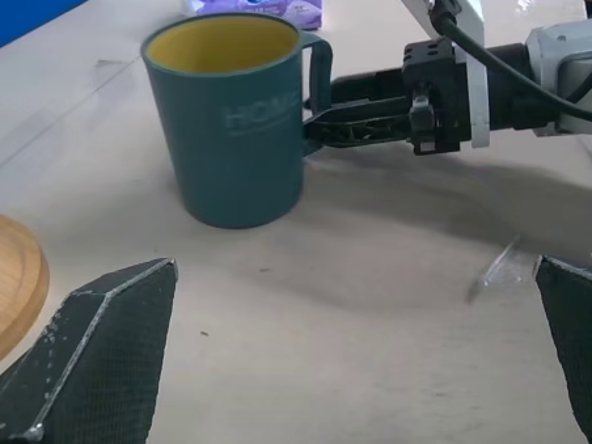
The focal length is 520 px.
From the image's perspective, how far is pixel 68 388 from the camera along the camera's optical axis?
0.061 meters

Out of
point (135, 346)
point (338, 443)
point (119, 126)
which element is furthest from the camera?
point (119, 126)

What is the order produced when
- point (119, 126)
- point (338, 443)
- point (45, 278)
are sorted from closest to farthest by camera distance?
point (338, 443) → point (45, 278) → point (119, 126)

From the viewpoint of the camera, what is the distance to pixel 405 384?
0.210m

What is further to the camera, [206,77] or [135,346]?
[206,77]

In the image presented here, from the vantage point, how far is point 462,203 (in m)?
0.296

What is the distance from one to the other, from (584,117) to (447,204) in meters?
0.082

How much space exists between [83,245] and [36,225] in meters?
0.037

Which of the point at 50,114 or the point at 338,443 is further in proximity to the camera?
the point at 50,114

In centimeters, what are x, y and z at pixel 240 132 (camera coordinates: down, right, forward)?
(-4.2, -2.6, 25.1)

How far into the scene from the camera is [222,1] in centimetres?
46.8

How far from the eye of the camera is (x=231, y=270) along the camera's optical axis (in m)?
0.265

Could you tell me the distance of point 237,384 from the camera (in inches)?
8.39

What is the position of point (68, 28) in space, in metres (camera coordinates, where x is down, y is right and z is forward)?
(-0.195, -0.228, 0.533)

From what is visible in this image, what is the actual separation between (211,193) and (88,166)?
0.117 m

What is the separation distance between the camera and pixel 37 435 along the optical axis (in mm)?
56

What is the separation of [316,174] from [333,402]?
15.6 centimetres

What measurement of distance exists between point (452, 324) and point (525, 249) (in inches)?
2.66

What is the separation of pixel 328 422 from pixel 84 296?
14.9 centimetres

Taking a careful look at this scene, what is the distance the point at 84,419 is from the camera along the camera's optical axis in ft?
0.209

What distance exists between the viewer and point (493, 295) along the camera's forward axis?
0.795ft

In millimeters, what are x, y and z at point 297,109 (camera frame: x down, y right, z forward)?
(-57, 1, 267)

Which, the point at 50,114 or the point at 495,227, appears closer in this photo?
the point at 495,227
